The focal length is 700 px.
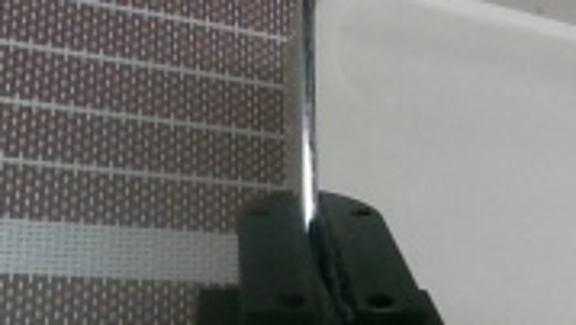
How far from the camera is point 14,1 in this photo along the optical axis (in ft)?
0.48

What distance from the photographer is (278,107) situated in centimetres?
17.2

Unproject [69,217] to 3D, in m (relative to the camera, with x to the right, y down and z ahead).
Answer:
(-0.046, 0.011, 0.143)

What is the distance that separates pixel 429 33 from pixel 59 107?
9.7cm

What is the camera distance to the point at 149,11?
162 mm

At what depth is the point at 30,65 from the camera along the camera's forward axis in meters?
0.15

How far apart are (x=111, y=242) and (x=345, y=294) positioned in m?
0.08

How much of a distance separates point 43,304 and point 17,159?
3.0 cm

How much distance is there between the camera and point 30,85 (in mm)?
145

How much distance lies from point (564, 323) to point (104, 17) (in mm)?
140

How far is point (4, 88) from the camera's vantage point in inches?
5.61

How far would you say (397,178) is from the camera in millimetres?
175

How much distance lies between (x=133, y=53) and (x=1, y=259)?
0.178 ft

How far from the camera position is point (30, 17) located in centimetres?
14.8

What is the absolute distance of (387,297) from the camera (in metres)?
0.08

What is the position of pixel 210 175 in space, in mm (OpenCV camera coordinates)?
(-18, 3, 160)

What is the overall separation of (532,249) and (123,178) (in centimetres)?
10.8

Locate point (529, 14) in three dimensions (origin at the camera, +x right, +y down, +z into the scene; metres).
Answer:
(0.067, -0.041, 0.202)
